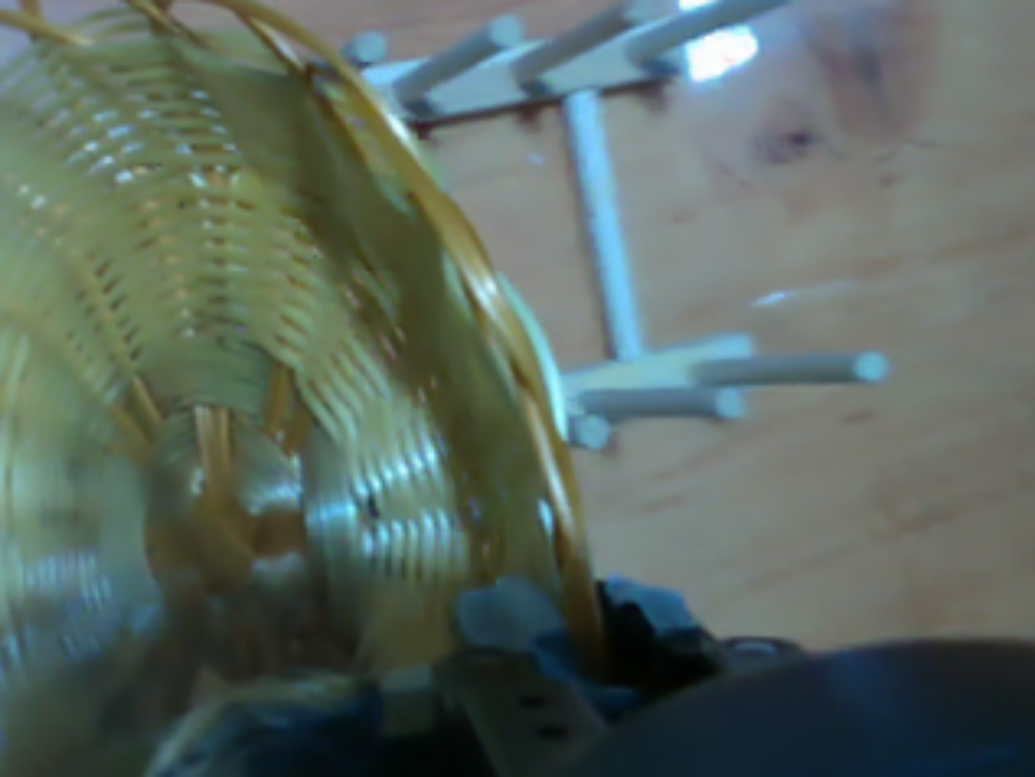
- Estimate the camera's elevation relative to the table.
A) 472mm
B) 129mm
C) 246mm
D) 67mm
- A) 472mm
